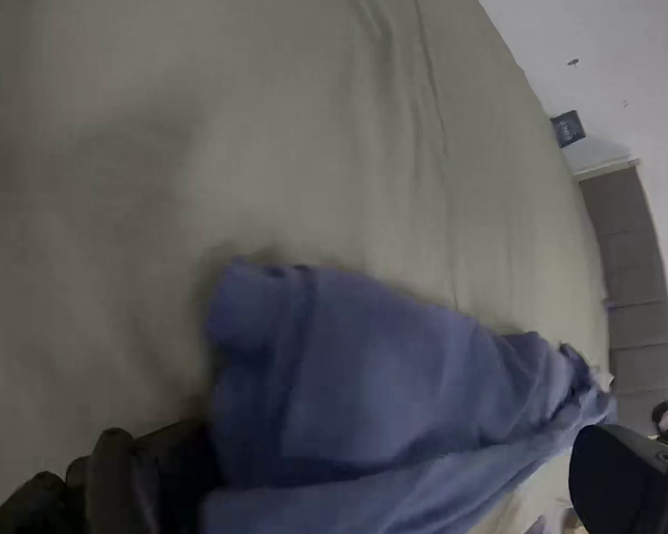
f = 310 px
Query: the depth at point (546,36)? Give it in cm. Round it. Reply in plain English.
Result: The range from the camera to point (546,36) is 64 cm.
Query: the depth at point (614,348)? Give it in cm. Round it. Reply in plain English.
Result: The range from the camera to point (614,348) is 73 cm.
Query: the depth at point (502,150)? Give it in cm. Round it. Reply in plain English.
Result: The range from the camera to point (502,150) is 36 cm.
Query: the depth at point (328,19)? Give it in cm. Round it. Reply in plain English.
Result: The range from the camera to point (328,19) is 18 cm.
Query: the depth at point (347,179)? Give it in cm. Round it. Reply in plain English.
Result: The range from the camera to point (347,179) is 17 cm.
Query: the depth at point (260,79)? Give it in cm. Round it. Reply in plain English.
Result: The range from the camera to point (260,79) is 14 cm.
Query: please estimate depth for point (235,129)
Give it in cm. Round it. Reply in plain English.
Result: Along the camera's viewing axis, point (235,129) is 13 cm out.
